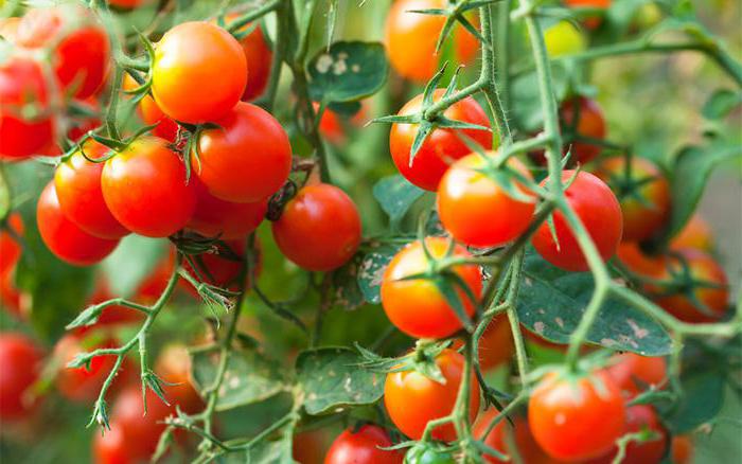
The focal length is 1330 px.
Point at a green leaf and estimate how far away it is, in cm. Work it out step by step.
Pixel: (567, 308)
Edges: (522, 285), (671, 350)
Apparent span = sqrt((671 - 522)**2 + (350 - 285)**2) = 163 px
True span ~ 5.2 cm
Distance from the camera = focal length * true span / apparent span = 1330 * 5.2 / 163 = 42.4 cm
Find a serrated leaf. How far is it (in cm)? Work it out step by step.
Pixel: (336, 379)
Edges: (297, 373), (383, 388)
Apparent span = sqrt((383 - 297)**2 + (388 - 373)**2) = 87 px
True span ~ 2.9 cm
Distance from the camera = focal length * true span / apparent span = 1330 * 2.9 / 87 = 44.3 cm
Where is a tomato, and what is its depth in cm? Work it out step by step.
Pixel: (436, 141)
Edges: (398, 166), (482, 111)
Apparent span = sqrt((482 - 398)**2 + (166 - 111)**2) = 100 px
True span ~ 3.0 cm
Distance from the camera = focal length * true span / apparent span = 1330 * 3.0 / 100 = 39.9 cm
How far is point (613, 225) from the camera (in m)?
0.38
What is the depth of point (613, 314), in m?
0.42
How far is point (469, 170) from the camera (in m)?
0.34
